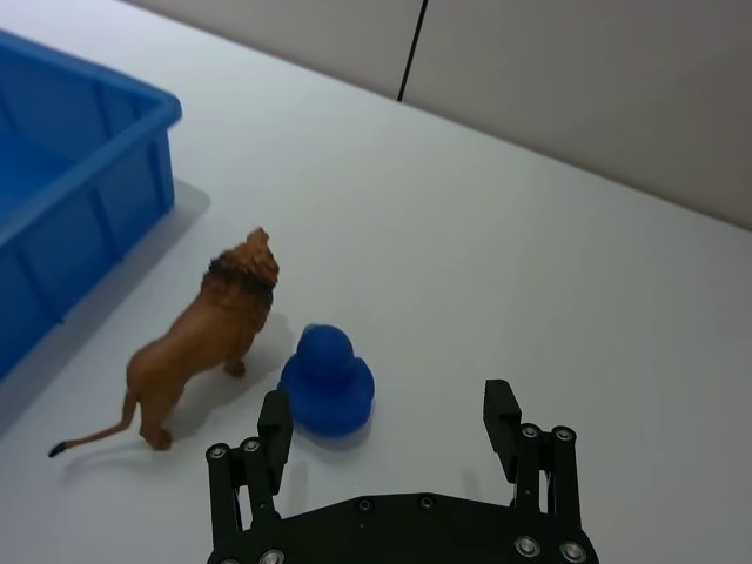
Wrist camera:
Input: What's the camera depth reading for the blue duck @ [327, 381]? [m] Leave out the unit.
Output: 0.22
Input: How far should the jaws open to grab the blue duck @ [327, 381]? [m] Leave out the unit.
Output: 0.05
Input: How far is the blue duck @ [327, 381] from the brown lion @ [209, 338]? [m] Leave out the unit.
Output: 0.06
Input: How far back from the lens is the brown lion @ [209, 338]? [m] Leave out the unit.
Output: 0.20
